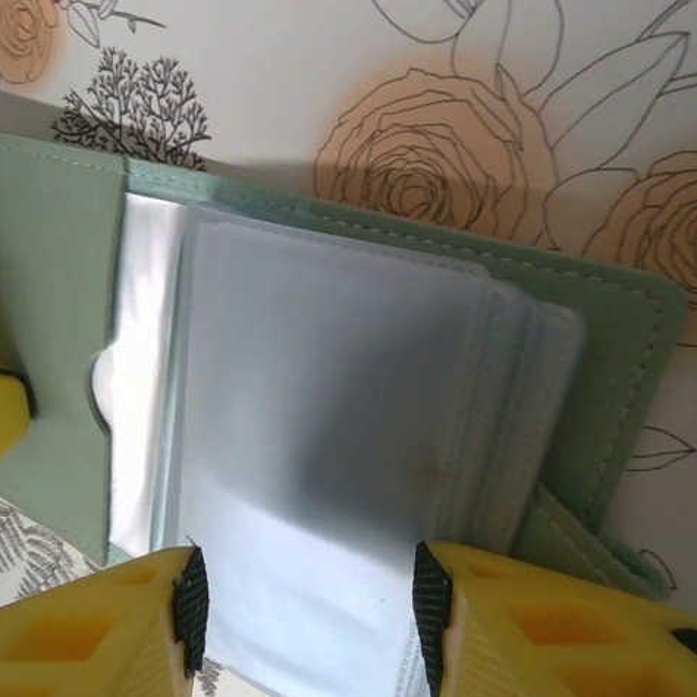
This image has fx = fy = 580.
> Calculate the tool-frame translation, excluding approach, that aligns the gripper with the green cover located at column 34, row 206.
6.2 cm left and 4.7 cm up
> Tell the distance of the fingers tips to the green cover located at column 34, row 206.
9.9 cm
